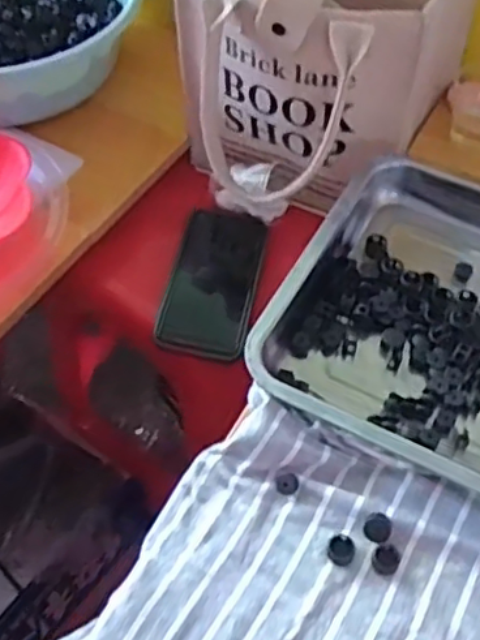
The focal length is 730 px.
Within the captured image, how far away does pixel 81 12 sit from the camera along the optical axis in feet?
2.44

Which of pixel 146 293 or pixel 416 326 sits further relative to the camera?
pixel 146 293

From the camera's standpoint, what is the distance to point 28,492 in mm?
816

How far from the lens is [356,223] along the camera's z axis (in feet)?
1.97

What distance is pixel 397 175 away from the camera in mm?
599

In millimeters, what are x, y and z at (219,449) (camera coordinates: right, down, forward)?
(-13, 86, 488)

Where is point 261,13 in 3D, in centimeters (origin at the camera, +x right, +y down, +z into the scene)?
(1.7, -23.8, 56.6)

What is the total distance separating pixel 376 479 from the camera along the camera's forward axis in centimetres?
48.3

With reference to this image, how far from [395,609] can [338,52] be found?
400mm

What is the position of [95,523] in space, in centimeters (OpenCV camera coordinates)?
(-16.7, 23.6, 84.9)

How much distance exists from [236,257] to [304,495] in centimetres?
43.6

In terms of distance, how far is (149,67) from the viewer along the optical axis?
782 mm

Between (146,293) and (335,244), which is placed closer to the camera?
(335,244)

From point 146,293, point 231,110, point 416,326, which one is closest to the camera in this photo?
point 416,326

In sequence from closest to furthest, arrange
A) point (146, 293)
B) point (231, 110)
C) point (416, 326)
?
1. point (416, 326)
2. point (231, 110)
3. point (146, 293)

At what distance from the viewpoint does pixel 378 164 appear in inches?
23.22

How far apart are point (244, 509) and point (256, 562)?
0.03 metres

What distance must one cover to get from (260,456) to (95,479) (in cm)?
39.6

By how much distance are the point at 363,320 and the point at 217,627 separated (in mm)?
237

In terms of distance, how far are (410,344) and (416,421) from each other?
62 millimetres

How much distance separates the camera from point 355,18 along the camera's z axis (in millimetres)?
545

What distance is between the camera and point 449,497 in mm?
473

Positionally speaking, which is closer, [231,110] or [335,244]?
[335,244]
